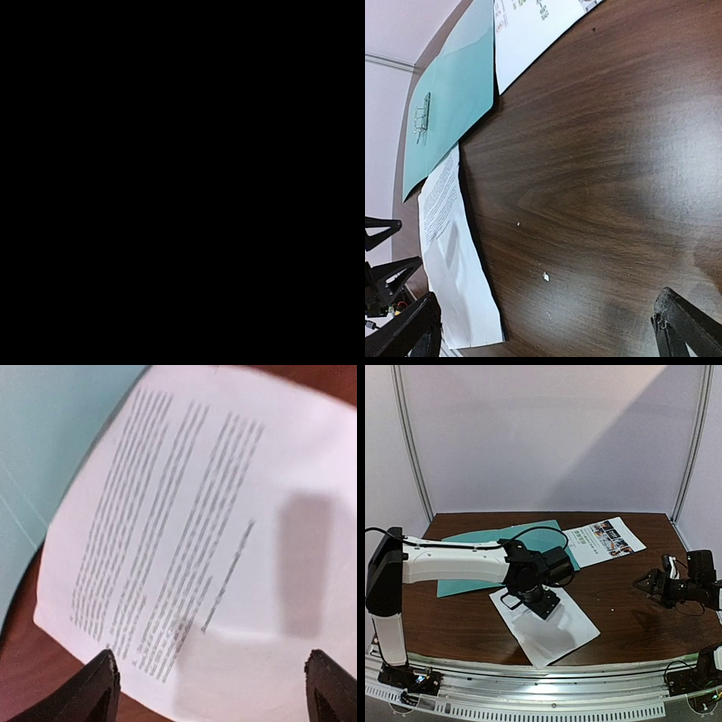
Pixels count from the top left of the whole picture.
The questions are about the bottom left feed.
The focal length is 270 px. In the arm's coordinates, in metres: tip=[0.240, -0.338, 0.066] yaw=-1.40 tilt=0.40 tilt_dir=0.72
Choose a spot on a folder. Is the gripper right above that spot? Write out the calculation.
Folder: pixel (31, 428)
Where the gripper would land: (230, 620)
Offset right in the picture ≈ -0.142 m
Offset up in the picture ≈ 0.116 m
Picture right, in the arm's axes = (cos(yaw), sin(yaw)) = (cos(-1.40), sin(-1.40)) = (0.170, -0.985)
Picture up, in the arm's axes = (-sin(yaw), cos(yaw)) = (0.985, 0.170)
Move = offset right × picture right + offset up × picture up = -0.142 × (0.170, -0.985) + 0.116 × (0.985, 0.170) = (0.090, 0.160) m
New position = tip + move = (0.240, -0.338) + (0.090, 0.160) = (0.330, -0.178) m
Length of the move = √(0.090² + 0.160²) = 0.184 m
Lined up (within 0.02 m)? 0.184 ≥ 0.02, so no
